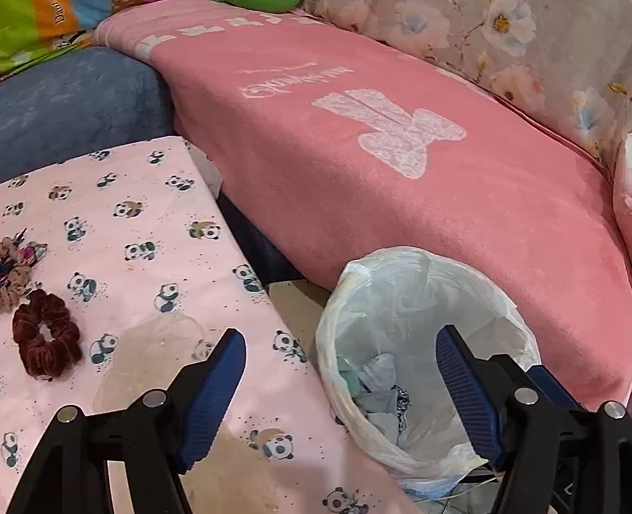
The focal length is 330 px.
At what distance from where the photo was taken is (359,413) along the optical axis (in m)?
0.246

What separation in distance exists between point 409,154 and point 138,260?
0.388m

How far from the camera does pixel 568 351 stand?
0.338 m

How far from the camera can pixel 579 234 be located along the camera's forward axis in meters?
0.449

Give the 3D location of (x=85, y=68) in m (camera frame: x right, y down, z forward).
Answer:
(-0.585, -0.453, 0.575)

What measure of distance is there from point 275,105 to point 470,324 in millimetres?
422

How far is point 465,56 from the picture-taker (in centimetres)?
77.3

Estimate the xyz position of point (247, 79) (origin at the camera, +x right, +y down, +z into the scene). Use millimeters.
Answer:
(-123, -305, 508)

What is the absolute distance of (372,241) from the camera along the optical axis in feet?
1.479

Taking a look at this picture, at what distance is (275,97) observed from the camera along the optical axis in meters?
0.484

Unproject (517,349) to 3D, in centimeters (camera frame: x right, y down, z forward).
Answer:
(23.4, 11.2, 32.6)

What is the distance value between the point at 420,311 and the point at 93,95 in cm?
74.9

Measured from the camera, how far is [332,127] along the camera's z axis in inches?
17.78

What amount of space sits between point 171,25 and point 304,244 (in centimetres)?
71.1

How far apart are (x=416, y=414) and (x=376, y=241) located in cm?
27.9

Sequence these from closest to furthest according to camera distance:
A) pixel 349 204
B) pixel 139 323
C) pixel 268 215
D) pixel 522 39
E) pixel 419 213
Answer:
pixel 139 323, pixel 419 213, pixel 349 204, pixel 268 215, pixel 522 39

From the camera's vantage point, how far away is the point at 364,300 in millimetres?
384

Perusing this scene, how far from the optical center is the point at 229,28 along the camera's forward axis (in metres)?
0.691

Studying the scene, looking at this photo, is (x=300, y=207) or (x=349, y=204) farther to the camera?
(x=300, y=207)

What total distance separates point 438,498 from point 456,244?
0.303 m

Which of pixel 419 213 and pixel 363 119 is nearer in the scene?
pixel 419 213

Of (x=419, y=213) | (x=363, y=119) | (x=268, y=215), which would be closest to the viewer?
(x=419, y=213)

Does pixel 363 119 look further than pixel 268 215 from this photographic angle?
No
